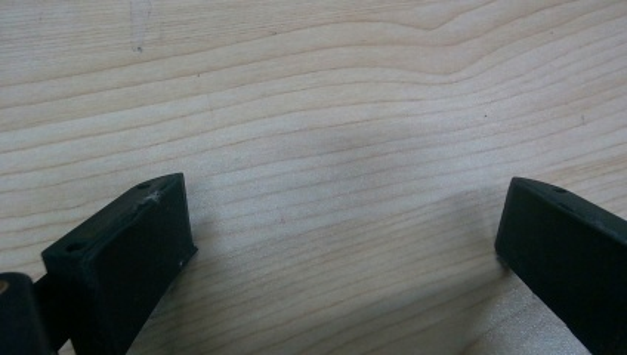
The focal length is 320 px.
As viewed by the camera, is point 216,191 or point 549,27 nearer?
point 216,191

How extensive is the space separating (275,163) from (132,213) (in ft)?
0.16

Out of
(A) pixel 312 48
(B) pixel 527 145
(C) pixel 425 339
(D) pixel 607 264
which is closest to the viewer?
(D) pixel 607 264

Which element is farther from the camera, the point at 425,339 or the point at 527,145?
the point at 527,145

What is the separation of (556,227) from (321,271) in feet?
0.19

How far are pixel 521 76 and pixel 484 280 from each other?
81 mm

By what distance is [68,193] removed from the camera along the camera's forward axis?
0.335 ft

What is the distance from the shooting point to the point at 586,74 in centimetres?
12.2

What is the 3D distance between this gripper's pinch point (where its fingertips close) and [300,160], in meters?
0.02

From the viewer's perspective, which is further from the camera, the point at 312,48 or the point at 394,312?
the point at 312,48

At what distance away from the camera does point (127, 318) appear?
0.204 feet

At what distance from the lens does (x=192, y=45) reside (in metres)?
0.13

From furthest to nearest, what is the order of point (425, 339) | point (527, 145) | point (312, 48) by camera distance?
point (312, 48), point (527, 145), point (425, 339)

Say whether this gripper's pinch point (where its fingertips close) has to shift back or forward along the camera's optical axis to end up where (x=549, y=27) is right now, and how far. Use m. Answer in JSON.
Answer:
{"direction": "forward", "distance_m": 0.021}

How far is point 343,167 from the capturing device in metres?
0.10

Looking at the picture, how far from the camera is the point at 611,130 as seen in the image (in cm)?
11.1

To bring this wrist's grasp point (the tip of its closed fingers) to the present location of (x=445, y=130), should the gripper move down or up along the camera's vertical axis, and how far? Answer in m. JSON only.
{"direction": "up", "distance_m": 0.023}

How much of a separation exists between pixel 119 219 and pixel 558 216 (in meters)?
0.09

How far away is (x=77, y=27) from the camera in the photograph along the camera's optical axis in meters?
0.13

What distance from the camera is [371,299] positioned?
0.09 m

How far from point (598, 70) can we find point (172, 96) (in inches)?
6.41

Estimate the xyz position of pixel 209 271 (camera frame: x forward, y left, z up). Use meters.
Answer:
(0.091, 0.029, -0.027)

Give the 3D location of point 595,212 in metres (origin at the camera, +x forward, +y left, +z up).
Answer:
(0.064, -0.057, -0.007)

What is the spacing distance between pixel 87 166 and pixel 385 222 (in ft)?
0.33

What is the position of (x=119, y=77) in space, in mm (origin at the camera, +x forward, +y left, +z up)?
(122, 74, 38)

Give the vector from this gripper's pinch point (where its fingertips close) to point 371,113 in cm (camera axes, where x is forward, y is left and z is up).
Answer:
(0.2, -1.1, 2.9)

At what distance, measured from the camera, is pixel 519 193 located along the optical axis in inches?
3.01
